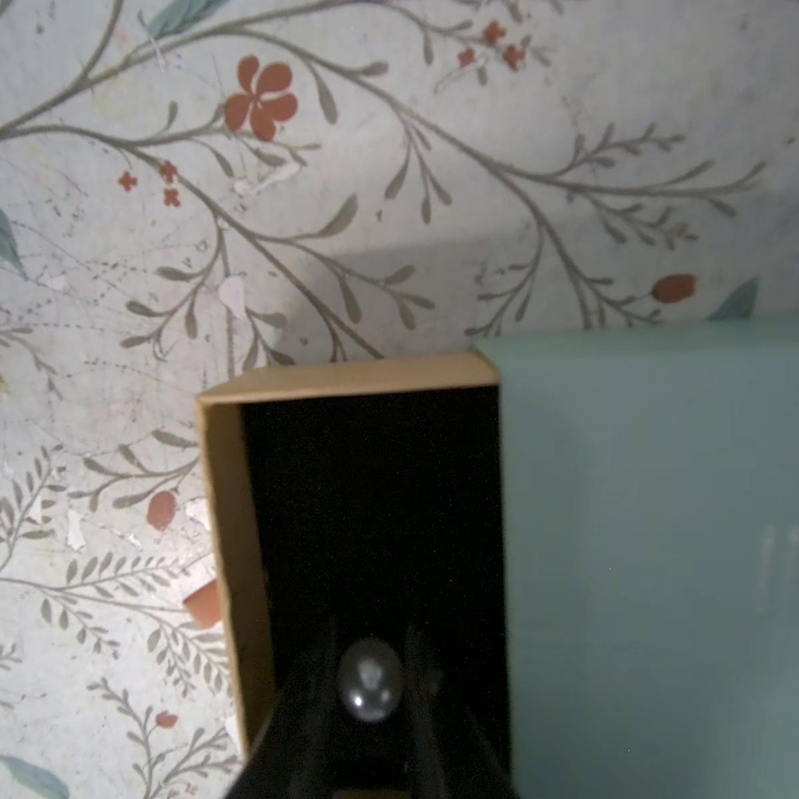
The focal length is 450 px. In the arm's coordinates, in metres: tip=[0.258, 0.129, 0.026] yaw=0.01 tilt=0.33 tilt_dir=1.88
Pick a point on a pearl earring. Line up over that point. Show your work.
Pearl earring: at (367, 680)
Going straight down, the gripper lands at: (377, 647)
Error right in the picture ≈ 0.000 m
Error up in the picture ≈ 0.001 m
Picture right, in the arm's axes = (cos(yaw), sin(yaw)) = (cos(0.01), sin(0.01)) = (1.000, 0.010)
Picture up, in the arm's axes = (-sin(yaw), cos(yaw)) = (-0.010, 1.000)
Move = error right * picture right + error up * picture up = 0.000 * (1.000, 0.010) + 0.001 * (-0.010, 1.000) = (0.000, 0.001) m
Goal = tip + move = (0.258, 0.129) + (0.000, 0.001) = (0.258, 0.130) m
Length of the move = sqrt(0.000^2 + 0.001^2) = 0.001 m
Already lined up (within 0.02 m)? 0.001 < 0.02, so yes
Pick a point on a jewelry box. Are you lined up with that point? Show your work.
Jewelry box: at (758, 517)
Going straight down, the gripper lands at: (377, 647)
Error right in the picture ≈ 0.058 m
Error up in the picture ≈ 0.037 m
Picture right, in the arm's axes = (cos(yaw), sin(yaw)) = (cos(0.01), sin(0.01)) = (1.000, 0.010)
Picture up, in the arm's axes = (-sin(yaw), cos(yaw)) = (-0.010, 1.000)
Move = error right * picture right + error up * picture up = 0.058 * (1.000, 0.010) + 0.037 * (-0.010, 1.000) = (0.058, 0.038) m
Goal = tip + move = (0.258, 0.129) + (0.058, 0.038) = (0.316, 0.167) m
Length of the move = sqrt(0.058^2 + 0.038^2) = 0.069 m
Lined up (within 0.02 m)? 0.069 >= 0.02, so no
